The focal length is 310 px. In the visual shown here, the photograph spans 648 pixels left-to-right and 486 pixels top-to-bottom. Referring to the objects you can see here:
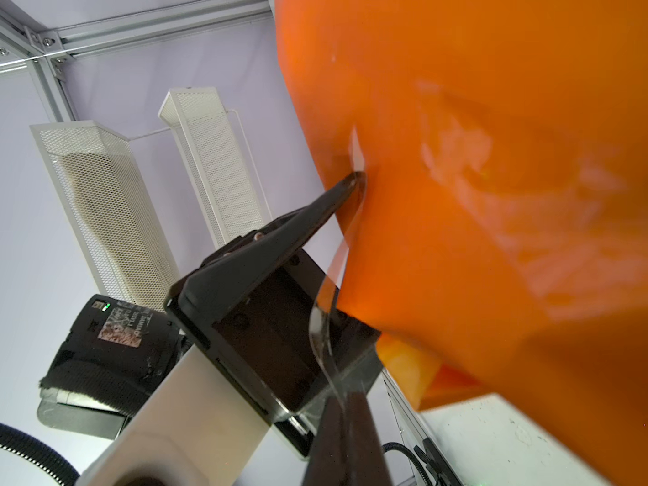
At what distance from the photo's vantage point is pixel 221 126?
472 mm

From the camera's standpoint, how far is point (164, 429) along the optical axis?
110 mm

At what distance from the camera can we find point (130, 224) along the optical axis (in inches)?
18.28

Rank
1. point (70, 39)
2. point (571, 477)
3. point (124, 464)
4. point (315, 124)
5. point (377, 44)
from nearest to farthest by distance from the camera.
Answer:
point (377, 44), point (124, 464), point (315, 124), point (571, 477), point (70, 39)

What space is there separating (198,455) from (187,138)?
15.98 inches

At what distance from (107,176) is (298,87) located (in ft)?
1.47

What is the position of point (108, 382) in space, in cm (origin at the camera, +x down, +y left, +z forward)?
(6.9, 11.3, 17.3)

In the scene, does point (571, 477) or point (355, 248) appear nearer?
point (355, 248)

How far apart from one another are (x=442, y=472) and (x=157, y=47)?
2.576 feet

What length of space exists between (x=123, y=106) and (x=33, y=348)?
0.42 m

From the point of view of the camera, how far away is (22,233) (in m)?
0.55

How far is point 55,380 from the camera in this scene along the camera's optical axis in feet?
0.55

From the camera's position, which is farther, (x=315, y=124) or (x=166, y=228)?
(x=166, y=228)

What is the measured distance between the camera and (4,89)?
0.53 metres

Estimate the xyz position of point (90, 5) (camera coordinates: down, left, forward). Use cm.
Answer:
(-34.5, 36.0, 49.4)

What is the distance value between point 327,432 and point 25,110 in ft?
2.33

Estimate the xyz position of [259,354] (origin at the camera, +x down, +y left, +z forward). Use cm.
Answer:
(4.6, 2.8, 13.9)

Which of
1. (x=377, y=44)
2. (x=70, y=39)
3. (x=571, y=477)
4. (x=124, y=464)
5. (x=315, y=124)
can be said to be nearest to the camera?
(x=377, y=44)

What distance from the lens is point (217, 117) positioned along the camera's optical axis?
46.8 cm

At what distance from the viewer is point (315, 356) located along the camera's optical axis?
0.14m

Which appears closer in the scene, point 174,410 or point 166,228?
point 174,410

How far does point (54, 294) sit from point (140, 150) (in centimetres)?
27.1

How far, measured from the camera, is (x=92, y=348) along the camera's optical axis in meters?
0.18
